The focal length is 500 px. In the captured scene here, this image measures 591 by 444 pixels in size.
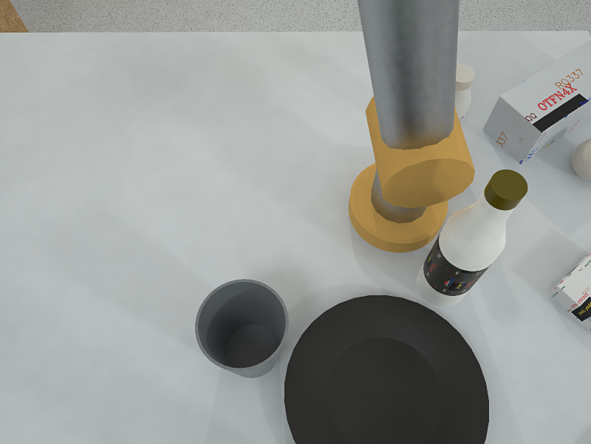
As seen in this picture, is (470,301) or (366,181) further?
(366,181)

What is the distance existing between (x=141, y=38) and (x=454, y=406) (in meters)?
0.718

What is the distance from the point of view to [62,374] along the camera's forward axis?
1.876 feet

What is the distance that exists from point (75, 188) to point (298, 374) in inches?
15.72

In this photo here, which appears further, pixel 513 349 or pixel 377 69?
pixel 513 349

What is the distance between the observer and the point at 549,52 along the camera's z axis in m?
0.792

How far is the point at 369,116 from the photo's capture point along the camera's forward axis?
0.542m

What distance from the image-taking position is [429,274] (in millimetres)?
561

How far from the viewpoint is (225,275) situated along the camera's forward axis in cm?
62.5

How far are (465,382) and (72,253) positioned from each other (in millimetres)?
504

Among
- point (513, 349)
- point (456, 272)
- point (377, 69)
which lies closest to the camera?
point (377, 69)

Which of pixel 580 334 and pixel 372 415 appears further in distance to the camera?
pixel 580 334

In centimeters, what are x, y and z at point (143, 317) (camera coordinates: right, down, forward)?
(-18.4, 11.5, 60.2)

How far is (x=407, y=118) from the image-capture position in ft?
1.434

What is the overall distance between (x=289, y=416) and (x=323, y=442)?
0.044m

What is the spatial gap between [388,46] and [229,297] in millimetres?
295

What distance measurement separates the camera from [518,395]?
554 millimetres

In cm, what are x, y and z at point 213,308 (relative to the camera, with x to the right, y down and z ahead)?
(-8.5, 9.0, 51.4)

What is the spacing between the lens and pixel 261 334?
58.5 centimetres

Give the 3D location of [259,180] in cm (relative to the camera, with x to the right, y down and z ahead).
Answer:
(-5.0, -5.7, 68.9)

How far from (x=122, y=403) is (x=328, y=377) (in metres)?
0.233

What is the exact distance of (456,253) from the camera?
48.4 centimetres

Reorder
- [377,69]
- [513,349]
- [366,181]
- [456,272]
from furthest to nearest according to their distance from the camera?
[366,181] → [513,349] → [456,272] → [377,69]
